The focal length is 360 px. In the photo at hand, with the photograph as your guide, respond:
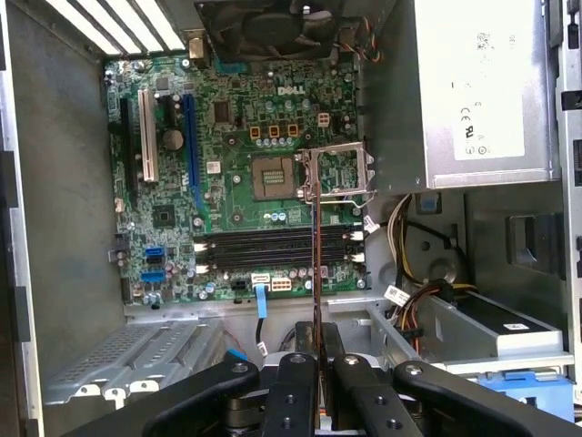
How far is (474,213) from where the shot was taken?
356 mm

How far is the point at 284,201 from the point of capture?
357 millimetres

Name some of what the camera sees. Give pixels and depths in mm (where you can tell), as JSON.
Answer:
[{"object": "ram", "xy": [316, 273]}, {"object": "socket", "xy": [273, 178], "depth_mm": 355}]

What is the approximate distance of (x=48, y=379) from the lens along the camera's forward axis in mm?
242

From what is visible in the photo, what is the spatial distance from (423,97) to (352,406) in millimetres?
182

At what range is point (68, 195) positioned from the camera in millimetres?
287

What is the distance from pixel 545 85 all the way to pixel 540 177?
0.056 m

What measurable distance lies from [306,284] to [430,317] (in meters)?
0.117

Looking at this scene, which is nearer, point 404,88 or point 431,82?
point 431,82

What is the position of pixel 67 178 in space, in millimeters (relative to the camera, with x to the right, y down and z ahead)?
(-181, -35, 287)

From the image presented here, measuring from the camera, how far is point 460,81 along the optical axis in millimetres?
213

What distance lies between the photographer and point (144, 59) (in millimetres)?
349

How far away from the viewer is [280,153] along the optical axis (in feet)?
1.161

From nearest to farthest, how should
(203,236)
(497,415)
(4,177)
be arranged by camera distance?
(497,415), (4,177), (203,236)

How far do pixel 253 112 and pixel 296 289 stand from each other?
18.0 centimetres

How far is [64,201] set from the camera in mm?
281

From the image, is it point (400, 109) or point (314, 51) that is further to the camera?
point (314, 51)

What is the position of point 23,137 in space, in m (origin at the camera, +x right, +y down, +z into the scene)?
(-0.183, -0.058, 0.242)
